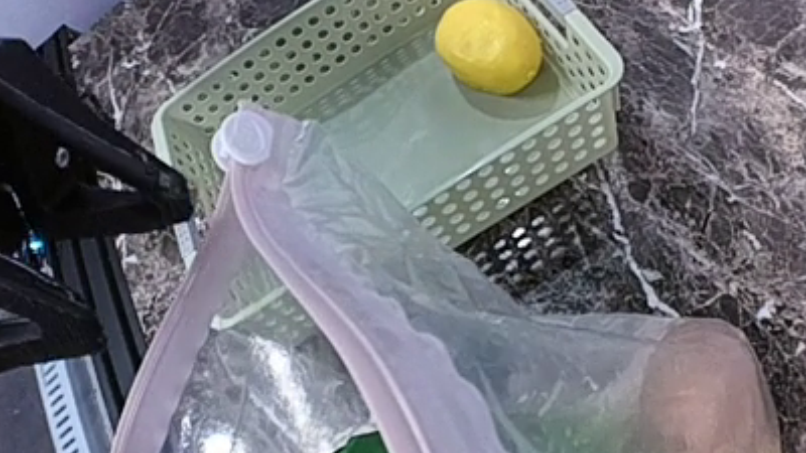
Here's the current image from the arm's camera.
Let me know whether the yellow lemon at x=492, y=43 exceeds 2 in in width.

Yes

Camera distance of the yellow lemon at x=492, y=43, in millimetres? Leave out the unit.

457

